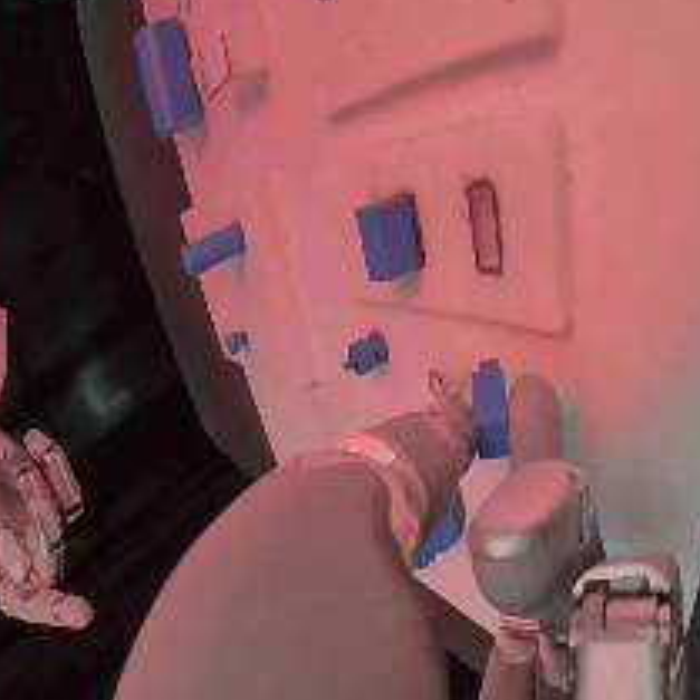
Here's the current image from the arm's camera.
What's the camera's distance to pixel [272, 18]? -> 20.6 cm
What is the distance between the camera and pixel [142, 199]? -> 52.0 cm
Between pixel [406, 262] and pixel [534, 125], which is further from where the shot was taken? -> pixel [406, 262]
